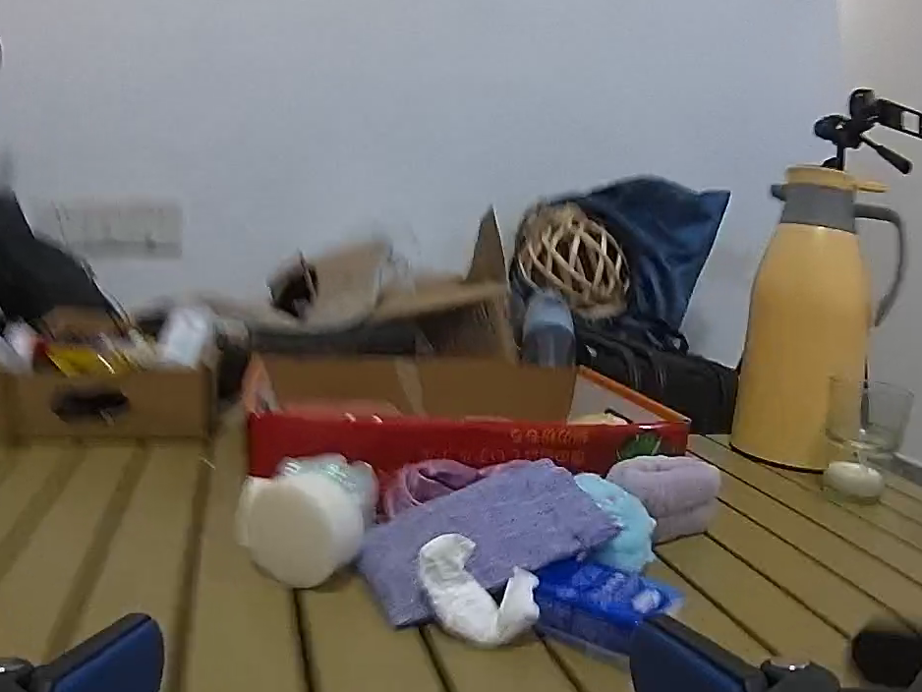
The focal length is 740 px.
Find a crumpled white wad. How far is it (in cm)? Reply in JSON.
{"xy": [468, 591], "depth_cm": 35.7}
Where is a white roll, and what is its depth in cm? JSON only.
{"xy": [301, 527], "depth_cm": 38.7}
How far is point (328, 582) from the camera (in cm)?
40.6
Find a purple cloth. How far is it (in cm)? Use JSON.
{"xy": [483, 537], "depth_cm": 39.2}
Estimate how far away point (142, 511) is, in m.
0.491
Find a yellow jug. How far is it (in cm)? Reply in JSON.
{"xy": [807, 335], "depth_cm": 64.2}
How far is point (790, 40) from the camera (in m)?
1.288
